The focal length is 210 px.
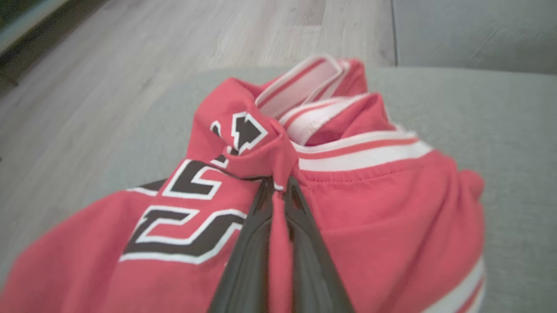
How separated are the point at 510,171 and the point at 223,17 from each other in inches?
46.74

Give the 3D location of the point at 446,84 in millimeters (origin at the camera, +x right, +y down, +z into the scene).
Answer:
(145, -71, 178)

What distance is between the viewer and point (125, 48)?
0.973 meters

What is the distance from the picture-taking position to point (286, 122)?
0.120m

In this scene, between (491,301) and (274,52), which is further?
(274,52)

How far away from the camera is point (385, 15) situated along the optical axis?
857 millimetres

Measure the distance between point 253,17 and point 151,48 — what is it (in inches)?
19.11

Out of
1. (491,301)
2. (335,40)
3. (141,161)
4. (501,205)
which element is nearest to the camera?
(491,301)

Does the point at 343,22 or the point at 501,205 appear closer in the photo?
the point at 501,205

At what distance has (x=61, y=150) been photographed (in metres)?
0.719

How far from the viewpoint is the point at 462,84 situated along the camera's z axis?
17.5cm

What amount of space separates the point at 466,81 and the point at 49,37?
6.327 feet

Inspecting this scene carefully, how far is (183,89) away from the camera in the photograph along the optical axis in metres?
0.234

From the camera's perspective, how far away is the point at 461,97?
0.542 feet

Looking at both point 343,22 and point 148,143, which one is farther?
point 343,22

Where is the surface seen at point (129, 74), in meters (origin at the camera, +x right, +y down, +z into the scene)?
(-0.631, -0.388, 0.874)

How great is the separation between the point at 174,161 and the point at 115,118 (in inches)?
31.55

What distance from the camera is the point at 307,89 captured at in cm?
13.1

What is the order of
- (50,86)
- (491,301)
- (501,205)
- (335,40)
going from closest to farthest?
(491,301)
(501,205)
(335,40)
(50,86)

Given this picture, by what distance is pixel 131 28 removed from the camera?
1056 mm

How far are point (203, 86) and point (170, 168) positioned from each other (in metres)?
0.107

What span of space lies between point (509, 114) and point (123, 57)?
1264 millimetres

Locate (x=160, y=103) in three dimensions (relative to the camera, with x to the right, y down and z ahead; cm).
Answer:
(-12.8, -6.8, 22.8)
